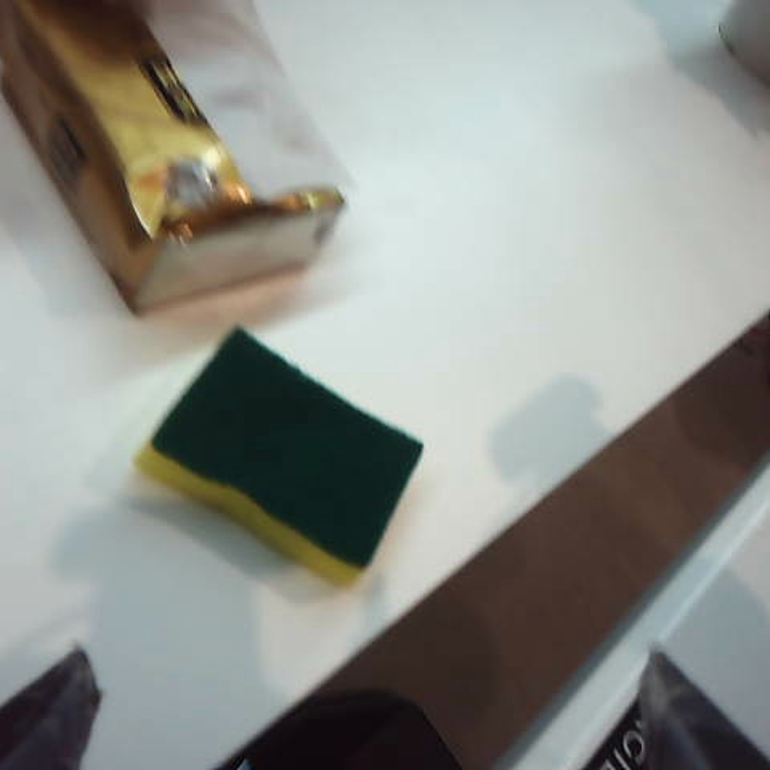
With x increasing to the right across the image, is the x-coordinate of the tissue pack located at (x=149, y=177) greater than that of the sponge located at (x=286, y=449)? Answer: no
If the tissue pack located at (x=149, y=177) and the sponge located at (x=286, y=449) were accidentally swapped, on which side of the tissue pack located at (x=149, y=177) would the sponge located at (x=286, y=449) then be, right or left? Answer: left
